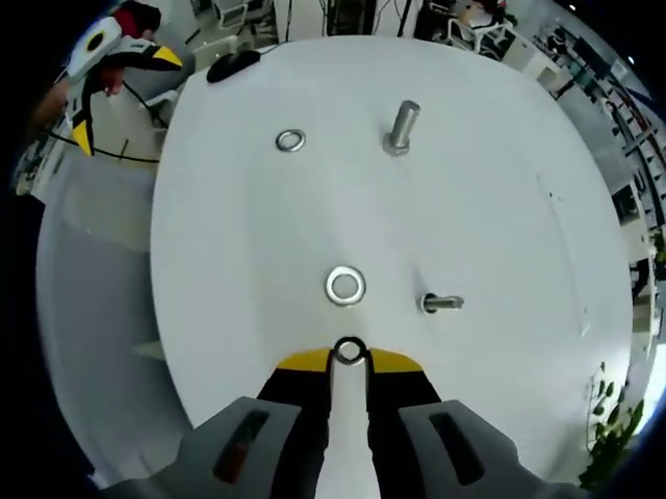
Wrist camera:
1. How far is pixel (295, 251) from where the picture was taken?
20 centimeters.
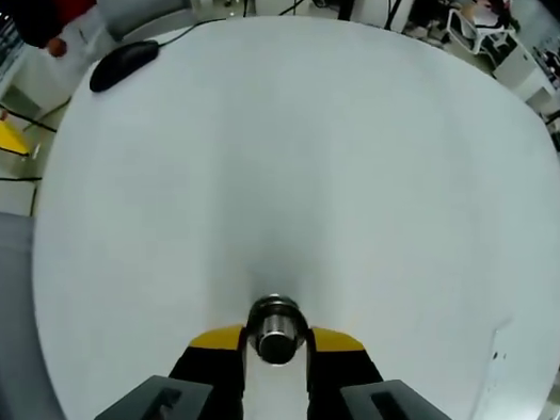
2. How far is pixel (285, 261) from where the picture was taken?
16 centimeters.
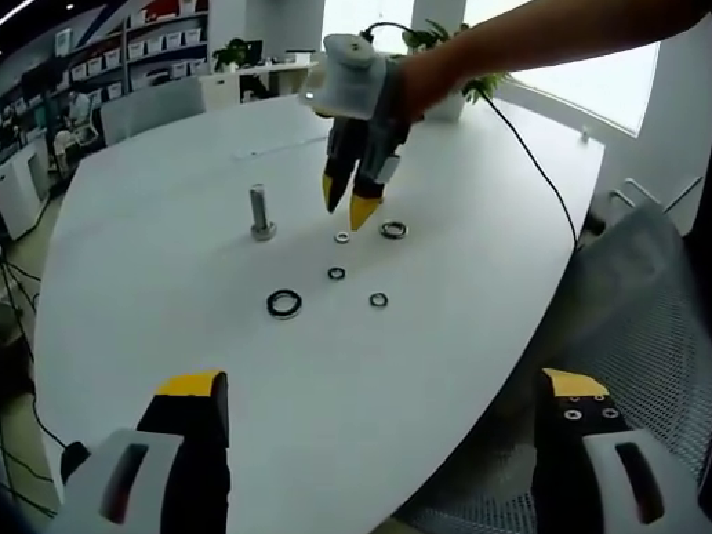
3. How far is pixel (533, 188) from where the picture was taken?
52 centimeters.
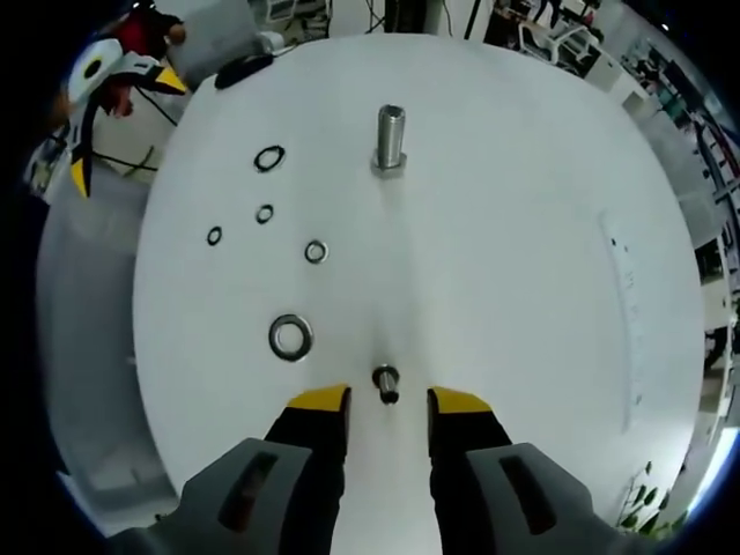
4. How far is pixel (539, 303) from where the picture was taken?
18 centimeters.
